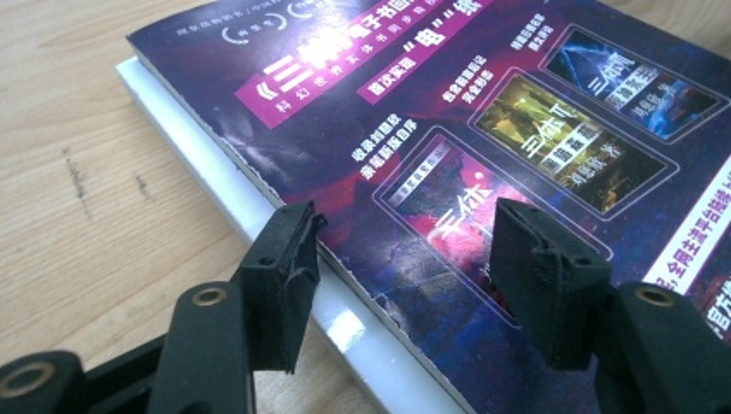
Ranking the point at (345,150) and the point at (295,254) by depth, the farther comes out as the point at (345,150).
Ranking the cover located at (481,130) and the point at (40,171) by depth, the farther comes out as the point at (40,171).
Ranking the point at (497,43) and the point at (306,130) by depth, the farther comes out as the point at (497,43).
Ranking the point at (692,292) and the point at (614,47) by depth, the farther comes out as the point at (614,47).
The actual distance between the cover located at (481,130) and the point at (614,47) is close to 0.09 m.
